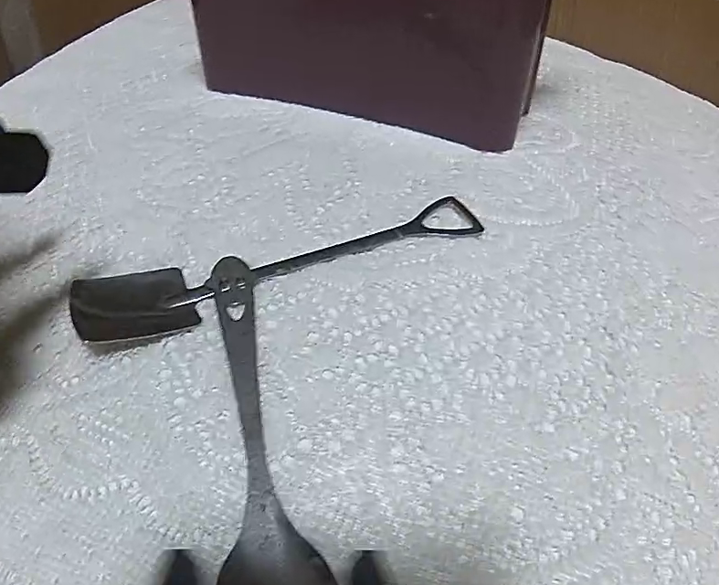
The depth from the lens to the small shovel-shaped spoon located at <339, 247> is 21 centimeters.
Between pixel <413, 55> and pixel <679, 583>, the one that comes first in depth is pixel <679, 583>.
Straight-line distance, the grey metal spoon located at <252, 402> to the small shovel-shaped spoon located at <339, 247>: 7 centimeters.
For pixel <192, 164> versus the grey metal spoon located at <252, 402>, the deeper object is pixel <192, 164>.
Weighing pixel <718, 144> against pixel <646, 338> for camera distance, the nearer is pixel <646, 338>.
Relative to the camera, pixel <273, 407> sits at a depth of 15 centimeters.
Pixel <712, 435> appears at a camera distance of 16 centimeters.
